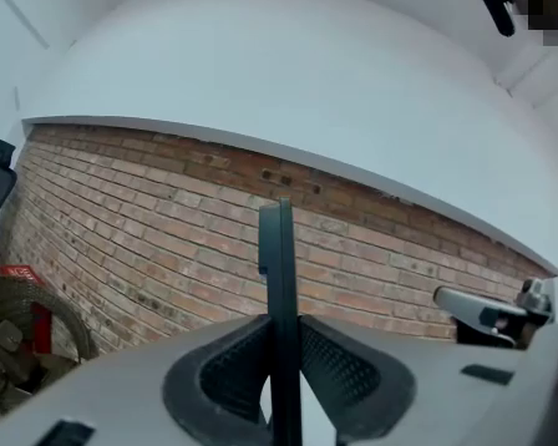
Tell me the distance between the camera and the spot at pixel [331, 272].
a: 0.62 meters
b: 1.75 meters
c: 0.37 meters
d: 1.04 meters
Answer: a
The spot at pixel [224, 185] from the spot at pixel [258, 49], distance?
a: 0.21 meters
b: 0.36 meters
c: 1.12 meters
d: 0.64 meters
Answer: d
Is the separation between the spot at pixel [224, 185] and the camera under 1.2 meters?
a: No
b: Yes
Answer: b
